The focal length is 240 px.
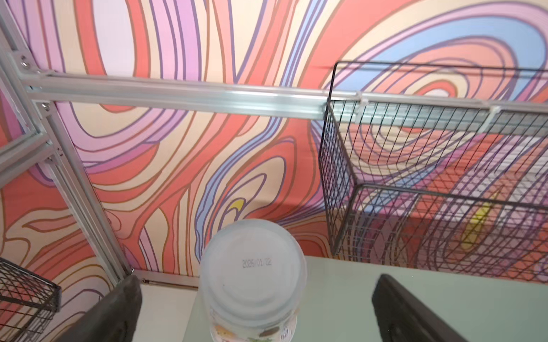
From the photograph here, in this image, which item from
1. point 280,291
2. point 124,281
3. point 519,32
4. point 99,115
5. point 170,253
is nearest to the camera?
point 124,281

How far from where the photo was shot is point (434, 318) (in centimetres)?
7.6

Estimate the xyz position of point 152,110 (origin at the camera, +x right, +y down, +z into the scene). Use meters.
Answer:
(-0.196, -0.092, 0.363)

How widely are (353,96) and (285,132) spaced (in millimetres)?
115

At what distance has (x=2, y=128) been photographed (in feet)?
1.025

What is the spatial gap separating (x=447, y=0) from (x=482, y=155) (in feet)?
0.749

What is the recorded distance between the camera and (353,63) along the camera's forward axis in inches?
12.58

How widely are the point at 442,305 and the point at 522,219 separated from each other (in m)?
0.363

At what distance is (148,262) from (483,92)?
0.730 metres

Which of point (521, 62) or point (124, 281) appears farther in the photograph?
point (521, 62)

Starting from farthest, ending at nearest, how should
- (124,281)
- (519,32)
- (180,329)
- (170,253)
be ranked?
1. (170,253)
2. (180,329)
3. (519,32)
4. (124,281)

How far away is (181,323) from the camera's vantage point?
52.1 centimetres

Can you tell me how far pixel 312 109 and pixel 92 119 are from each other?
0.360m

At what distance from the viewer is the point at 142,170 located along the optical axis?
0.434 m

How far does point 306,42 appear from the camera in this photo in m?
0.306

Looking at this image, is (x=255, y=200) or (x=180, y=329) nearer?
(x=255, y=200)

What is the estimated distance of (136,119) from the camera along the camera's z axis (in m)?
0.374

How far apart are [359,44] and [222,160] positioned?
265 mm

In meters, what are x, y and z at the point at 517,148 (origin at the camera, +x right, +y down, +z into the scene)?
(0.358, -0.033, 0.377)

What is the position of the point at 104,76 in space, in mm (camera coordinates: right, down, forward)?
(-248, -131, 323)

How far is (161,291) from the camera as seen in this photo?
22.24 inches

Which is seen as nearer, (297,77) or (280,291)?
(280,291)

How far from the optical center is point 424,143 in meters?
0.381
